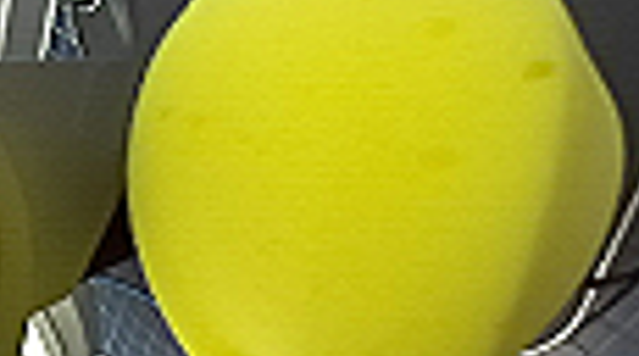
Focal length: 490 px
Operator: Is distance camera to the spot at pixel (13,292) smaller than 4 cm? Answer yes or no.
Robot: No.
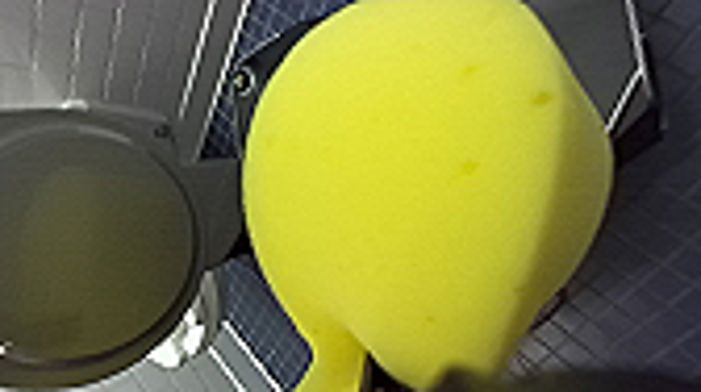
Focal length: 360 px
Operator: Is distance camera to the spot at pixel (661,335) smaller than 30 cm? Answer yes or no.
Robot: No.
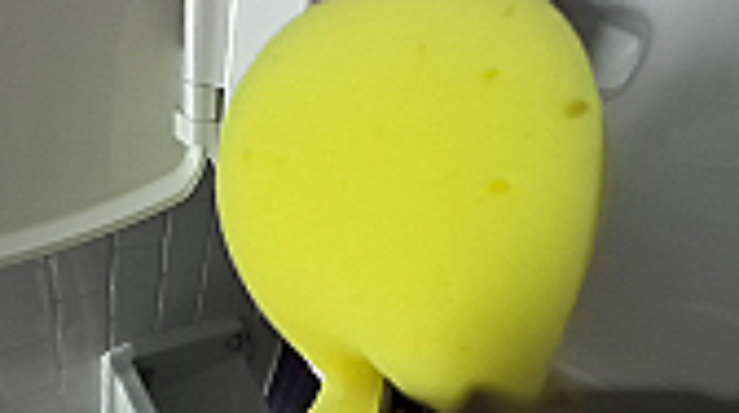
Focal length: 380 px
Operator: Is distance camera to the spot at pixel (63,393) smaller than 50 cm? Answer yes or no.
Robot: No.
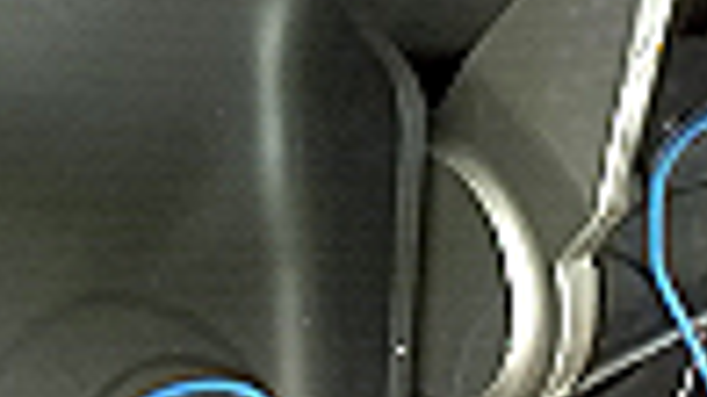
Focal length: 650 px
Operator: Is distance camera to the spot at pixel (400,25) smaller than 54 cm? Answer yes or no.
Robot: Yes.
